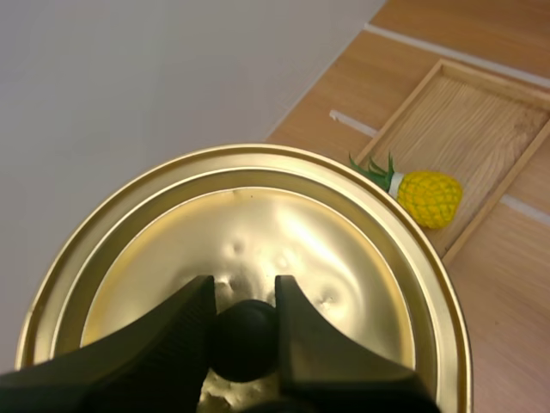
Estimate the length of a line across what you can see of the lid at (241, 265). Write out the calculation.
True size ≈ 15.7 cm
Endpoints: (64, 247), (451, 288)
Size in the image = √((451 − 64)² + (288 − 247)²) = 389 px
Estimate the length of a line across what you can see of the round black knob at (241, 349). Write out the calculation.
True size ≈ 2.7 cm
Endpoints: (241, 301), (241, 381)
Size in the image = 381 − 301 = 80 px
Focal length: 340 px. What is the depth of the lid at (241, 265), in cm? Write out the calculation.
Distance = focal length × true size ÷ size in the image = 340 × 15.7 ÷ 389 = 13.7 cm
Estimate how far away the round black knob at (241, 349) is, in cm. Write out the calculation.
Distance = focal length × true size ÷ size in the image = 340 × 2.7 ÷ 80 = 11.5 cm
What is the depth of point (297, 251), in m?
0.146
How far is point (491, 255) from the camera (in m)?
0.362
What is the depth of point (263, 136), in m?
0.517
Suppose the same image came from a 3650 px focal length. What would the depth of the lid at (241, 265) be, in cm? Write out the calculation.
Distance = focal length × true size ÷ size in the image = 3650 × 15.7 ÷ 389 = 147.3 cm
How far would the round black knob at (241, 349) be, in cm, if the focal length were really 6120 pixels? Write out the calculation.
Distance = focal length × true size ÷ size in the image = 6120 × 2.7 ÷ 80 = 206.6 cm
